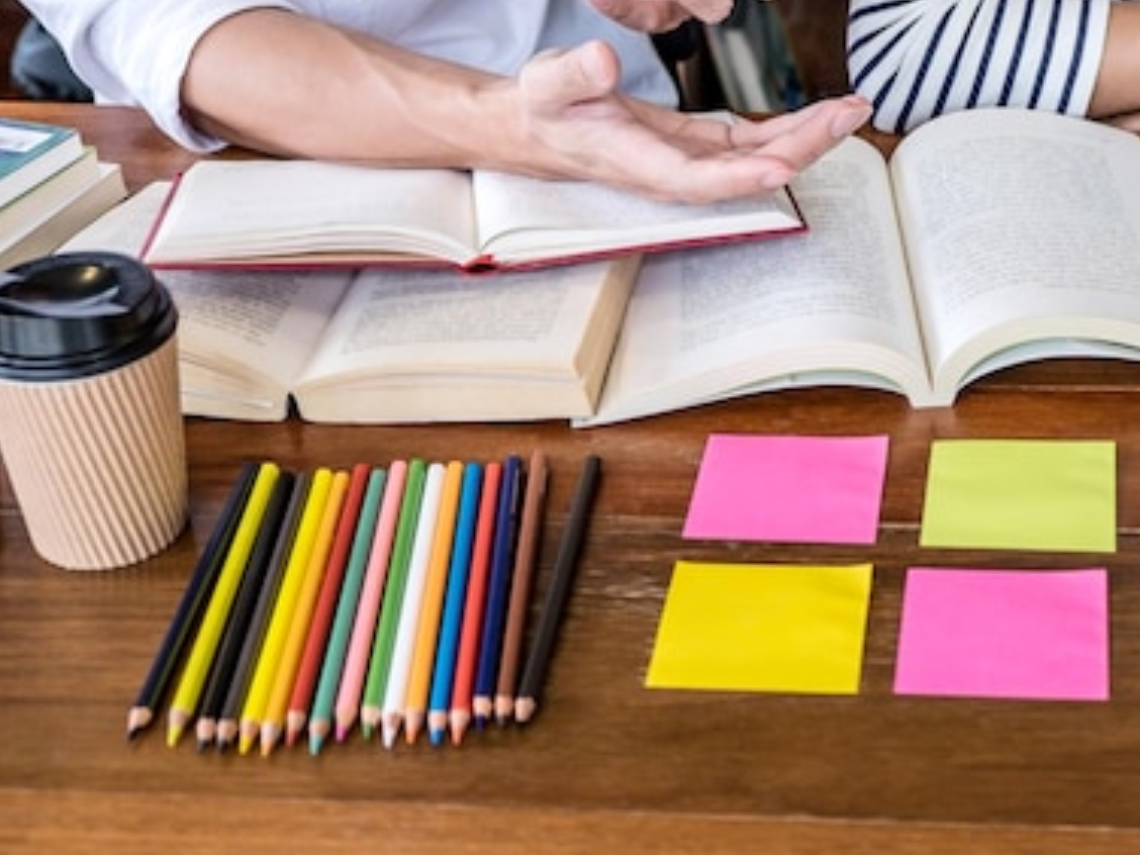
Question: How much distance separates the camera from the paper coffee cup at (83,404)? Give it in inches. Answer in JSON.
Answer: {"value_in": 42.5}

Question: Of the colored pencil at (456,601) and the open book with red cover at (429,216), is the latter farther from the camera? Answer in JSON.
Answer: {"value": true}

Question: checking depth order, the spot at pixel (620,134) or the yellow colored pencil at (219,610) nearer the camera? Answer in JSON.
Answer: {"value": "yellow colored pencil at (219,610)"}

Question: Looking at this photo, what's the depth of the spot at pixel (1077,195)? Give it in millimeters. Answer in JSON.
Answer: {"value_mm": 1312}

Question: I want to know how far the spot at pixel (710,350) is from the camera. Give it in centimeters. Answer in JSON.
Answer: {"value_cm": 121.8}

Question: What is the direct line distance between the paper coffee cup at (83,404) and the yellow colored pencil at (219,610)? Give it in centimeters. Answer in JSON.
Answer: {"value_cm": 9.3}

